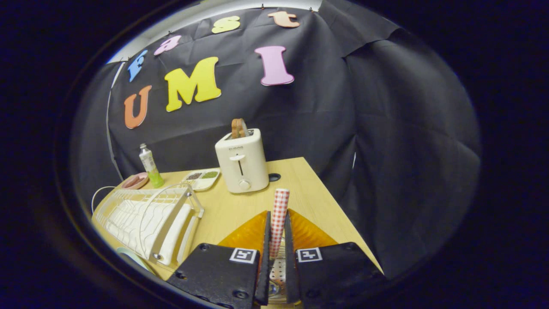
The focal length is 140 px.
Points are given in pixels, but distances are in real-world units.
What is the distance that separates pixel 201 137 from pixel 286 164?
0.458 metres

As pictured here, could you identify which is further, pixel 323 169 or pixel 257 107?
pixel 323 169

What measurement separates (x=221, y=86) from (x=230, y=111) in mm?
167

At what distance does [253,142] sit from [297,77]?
506 millimetres

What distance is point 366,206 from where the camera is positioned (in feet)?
1.954

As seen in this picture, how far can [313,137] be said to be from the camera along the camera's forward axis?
0.687 metres

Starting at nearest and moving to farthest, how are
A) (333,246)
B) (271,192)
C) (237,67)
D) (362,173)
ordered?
(333,246), (271,192), (237,67), (362,173)

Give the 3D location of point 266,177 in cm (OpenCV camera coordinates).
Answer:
(-3.2, 6.1, 38.6)

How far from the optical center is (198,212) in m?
0.299

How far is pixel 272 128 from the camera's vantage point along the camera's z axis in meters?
0.657

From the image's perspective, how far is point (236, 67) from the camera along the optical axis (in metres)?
0.524

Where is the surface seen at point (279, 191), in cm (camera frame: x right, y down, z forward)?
(0.1, 3.5, 12.1)

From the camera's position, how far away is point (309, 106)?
63.2 centimetres

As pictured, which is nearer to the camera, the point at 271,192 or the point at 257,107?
the point at 271,192

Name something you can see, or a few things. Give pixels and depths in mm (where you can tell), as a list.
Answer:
- green-and-white tube (149, 165)
- cream toaster (242, 161): 336 mm
- wooden table (309, 189): 361 mm
- brown slice (238, 128): 398 mm
- pink dish (134, 181)
- spoon (279, 214): 118 mm

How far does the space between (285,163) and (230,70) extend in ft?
1.975

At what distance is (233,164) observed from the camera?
33.7cm

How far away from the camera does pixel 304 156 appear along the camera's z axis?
718mm
